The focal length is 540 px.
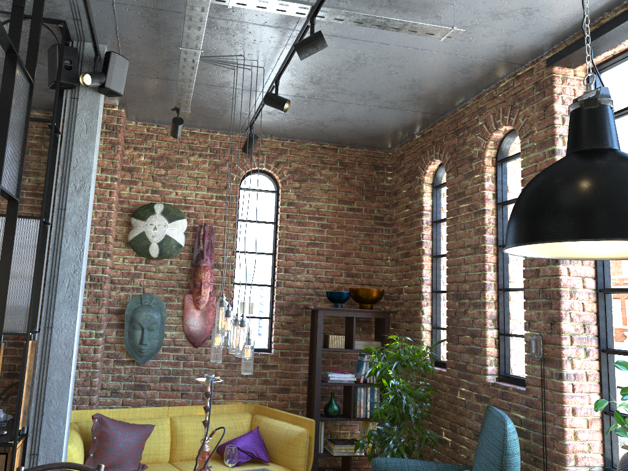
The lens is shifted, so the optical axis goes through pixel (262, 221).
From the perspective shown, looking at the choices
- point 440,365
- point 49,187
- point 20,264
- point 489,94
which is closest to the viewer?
point 20,264

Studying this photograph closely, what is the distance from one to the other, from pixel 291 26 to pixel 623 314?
2.52 metres

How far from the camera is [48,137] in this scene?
4.94 metres

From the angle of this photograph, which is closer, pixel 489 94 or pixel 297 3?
pixel 297 3

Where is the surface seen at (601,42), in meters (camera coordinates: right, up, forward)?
(1.90, 1.01, 3.03)

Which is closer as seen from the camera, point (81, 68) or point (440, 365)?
point (81, 68)

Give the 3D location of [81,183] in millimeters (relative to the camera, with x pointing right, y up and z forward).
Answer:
(-1161, 243, 3467)

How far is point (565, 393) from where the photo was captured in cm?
305

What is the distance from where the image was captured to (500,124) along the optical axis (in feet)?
12.5

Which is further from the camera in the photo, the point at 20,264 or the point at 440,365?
the point at 440,365

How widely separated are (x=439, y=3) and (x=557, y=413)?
2380mm

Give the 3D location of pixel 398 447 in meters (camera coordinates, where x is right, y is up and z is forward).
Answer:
(0.97, -1.60, 3.83)

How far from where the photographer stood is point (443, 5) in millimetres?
2958

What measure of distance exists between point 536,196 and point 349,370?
153 inches

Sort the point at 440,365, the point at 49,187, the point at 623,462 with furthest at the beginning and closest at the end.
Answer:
the point at 440,365
the point at 49,187
the point at 623,462

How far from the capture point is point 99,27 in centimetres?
339

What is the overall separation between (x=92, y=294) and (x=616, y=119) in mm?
3911

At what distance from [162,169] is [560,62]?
11.0 feet

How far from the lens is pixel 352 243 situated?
17.7 ft

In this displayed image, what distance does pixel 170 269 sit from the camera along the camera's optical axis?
197 inches

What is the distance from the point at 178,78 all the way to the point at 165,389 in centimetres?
273

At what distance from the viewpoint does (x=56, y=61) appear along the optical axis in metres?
3.38

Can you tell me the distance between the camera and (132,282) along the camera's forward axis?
492 cm
